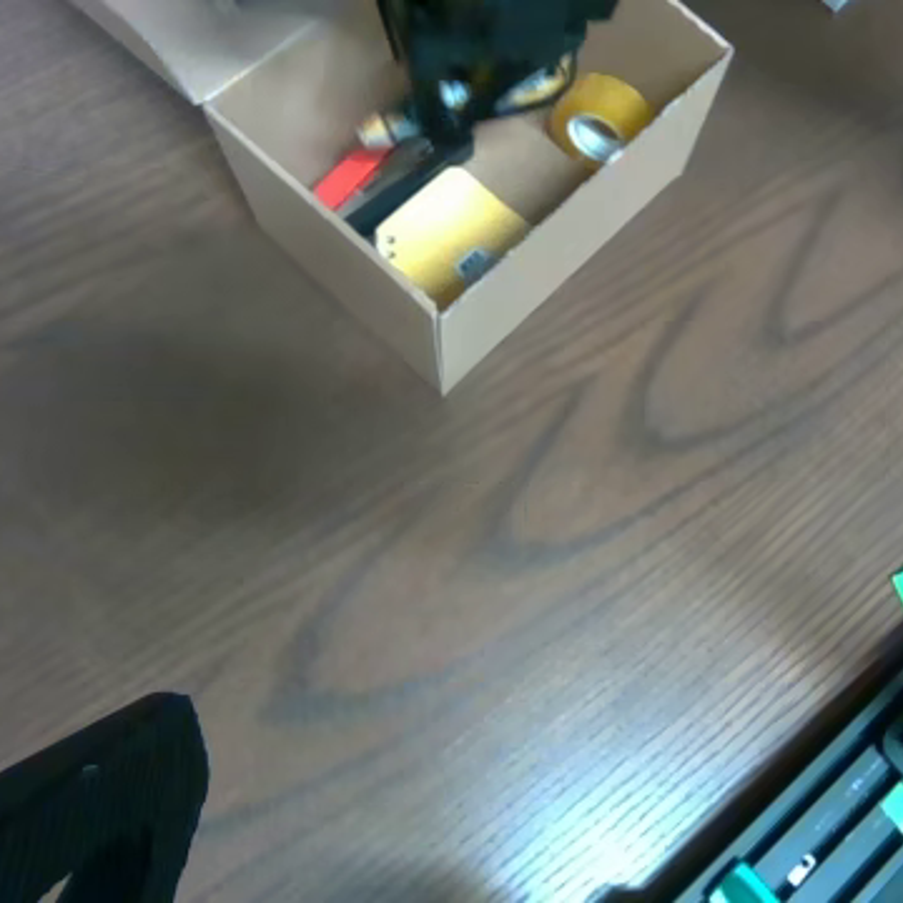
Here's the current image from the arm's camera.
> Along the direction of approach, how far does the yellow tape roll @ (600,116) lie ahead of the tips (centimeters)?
37.5
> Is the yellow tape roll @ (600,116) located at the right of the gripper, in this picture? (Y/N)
Y.
